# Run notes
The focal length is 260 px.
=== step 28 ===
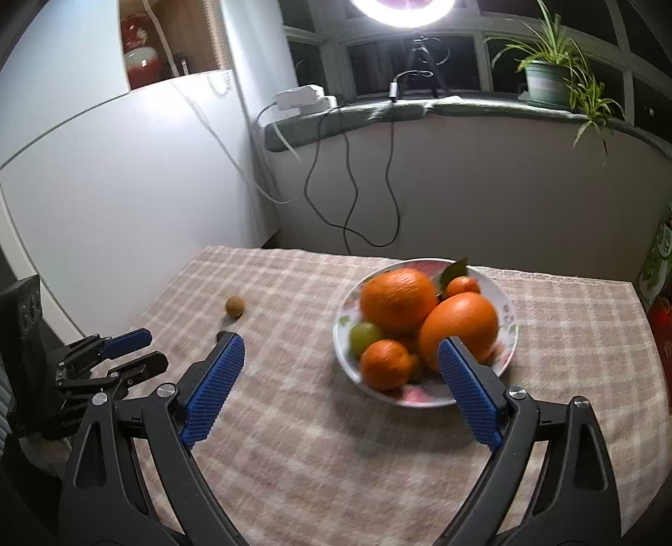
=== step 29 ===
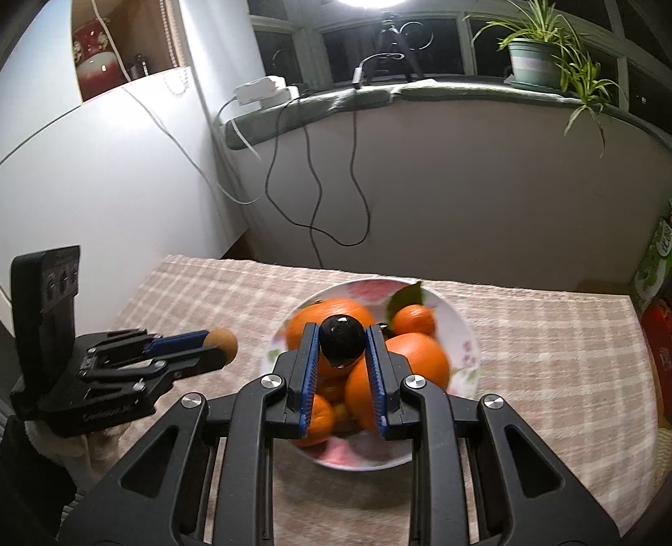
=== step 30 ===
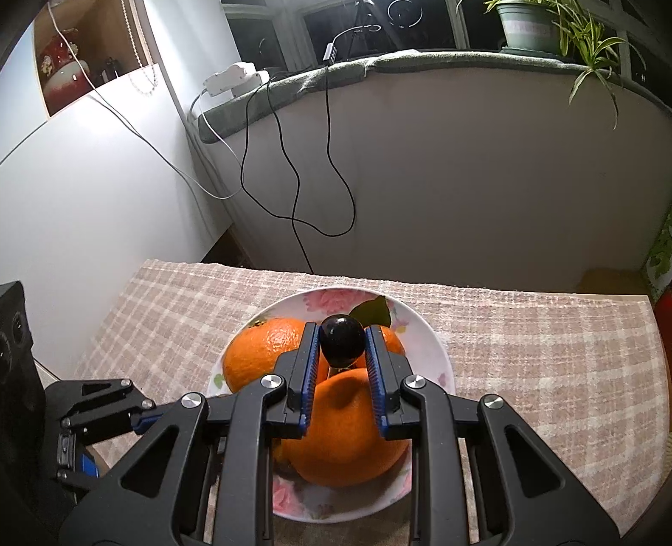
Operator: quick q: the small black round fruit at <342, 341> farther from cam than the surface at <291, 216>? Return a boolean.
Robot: false
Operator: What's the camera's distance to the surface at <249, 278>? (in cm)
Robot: 31.2 cm
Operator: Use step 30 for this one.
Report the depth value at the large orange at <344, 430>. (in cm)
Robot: 10.4 cm
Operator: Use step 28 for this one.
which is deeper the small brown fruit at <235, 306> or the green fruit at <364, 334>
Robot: the small brown fruit
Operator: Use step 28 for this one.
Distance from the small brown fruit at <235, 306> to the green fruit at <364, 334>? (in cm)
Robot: 19.8 cm
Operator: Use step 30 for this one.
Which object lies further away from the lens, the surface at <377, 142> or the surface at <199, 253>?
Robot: the surface at <199, 253>
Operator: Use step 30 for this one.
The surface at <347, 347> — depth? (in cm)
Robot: 11.1 cm
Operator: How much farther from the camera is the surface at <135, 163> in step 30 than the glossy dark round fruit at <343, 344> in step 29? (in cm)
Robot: 29.3 cm
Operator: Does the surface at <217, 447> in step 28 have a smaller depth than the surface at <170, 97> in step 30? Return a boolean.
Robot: true
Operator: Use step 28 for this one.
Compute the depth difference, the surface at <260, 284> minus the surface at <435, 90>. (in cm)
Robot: -10.0 cm
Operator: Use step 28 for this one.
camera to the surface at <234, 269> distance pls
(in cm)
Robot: 43.2 cm
